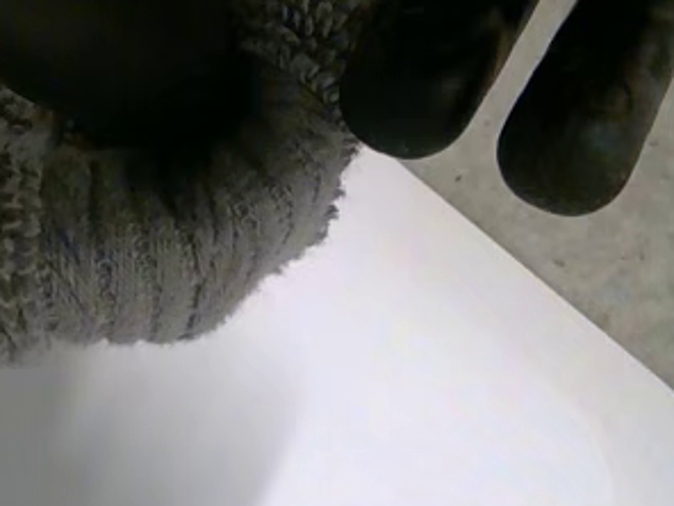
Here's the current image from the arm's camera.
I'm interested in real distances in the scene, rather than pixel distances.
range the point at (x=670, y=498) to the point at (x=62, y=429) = 15 inches
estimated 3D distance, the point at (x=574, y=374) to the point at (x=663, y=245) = 6 inches
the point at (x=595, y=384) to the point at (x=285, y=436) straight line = 12 inches
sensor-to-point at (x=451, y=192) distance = 26 inches
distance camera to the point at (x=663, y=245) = 25 inches
